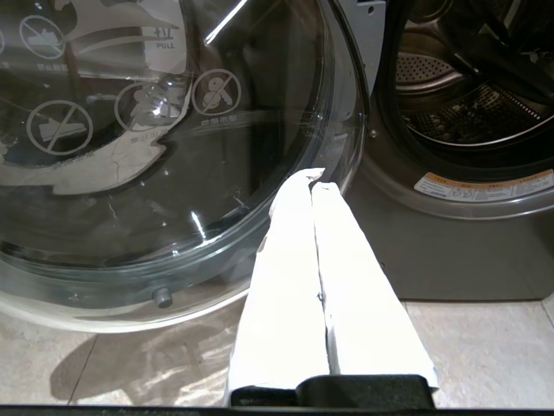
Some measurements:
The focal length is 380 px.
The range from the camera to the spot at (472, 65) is 1048 millimetres.
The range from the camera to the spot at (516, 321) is 874 millimetres.
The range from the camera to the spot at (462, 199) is 695 millimetres.
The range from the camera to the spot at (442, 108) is 1030 millimetres.
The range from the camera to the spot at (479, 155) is 709 millimetres.
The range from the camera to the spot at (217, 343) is 803 millimetres.
